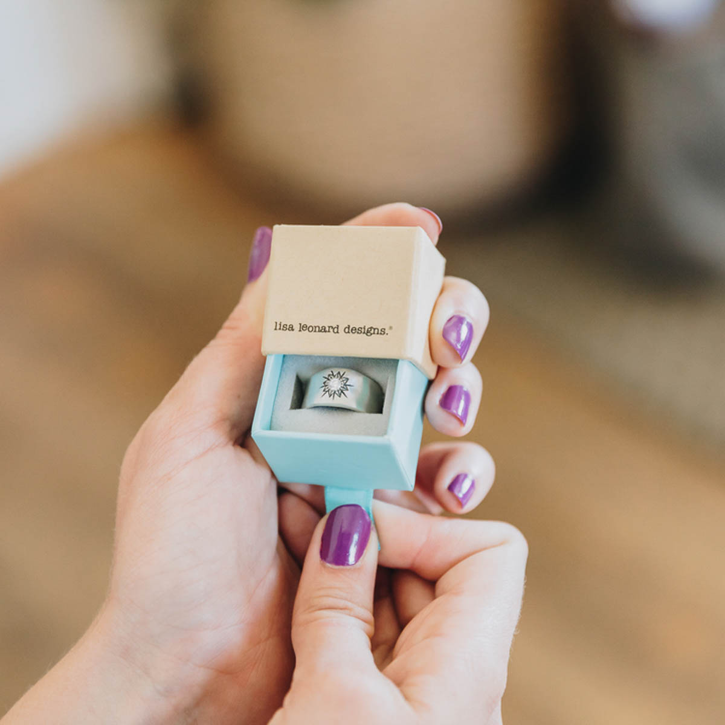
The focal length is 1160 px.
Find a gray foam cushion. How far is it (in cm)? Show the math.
Position in the image: (330, 416)
Opposite edges: (275, 399), (392, 393)
Apparent size = √((392 - 275)² + (399 - 393)²) = 117 px
Real size ≈ 2.9 cm
Depth = focal length × real size / apparent size = 1160 × 2.9 / 117 = 28.8 cm
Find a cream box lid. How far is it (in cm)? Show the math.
Position in the image: (351, 292)
Opposite edges: (267, 290), (437, 295)
Apparent size = √((437 - 267)² + (295 - 290)²) = 170 px
Real size ≈ 4.1 cm
Depth = focal length × real size / apparent size = 1160 × 4.1 / 170 = 28.0 cm
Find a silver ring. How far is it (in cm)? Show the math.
Position in the image: (344, 391)
Opposite edges: (307, 386), (384, 396)
Apparent size = √((384 - 307)² + (396 - 386)²) = 78 px
Real size ≈ 1.9 cm
Depth = focal length × real size / apparent size = 1160 × 1.9 / 78 = 28.3 cm
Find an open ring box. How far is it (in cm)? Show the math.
Position in the image: (354, 333)
Opposite edges: (330, 510), (358, 227)
Apparent size = √((358 - 330)² + (510 - 227)²) = 284 px
Real size ≈ 6.9 cm
Depth = focal length × real size / apparent size = 1160 × 6.9 / 284 = 28.2 cm
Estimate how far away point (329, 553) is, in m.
0.294
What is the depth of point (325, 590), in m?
0.289
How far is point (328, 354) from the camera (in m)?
0.281
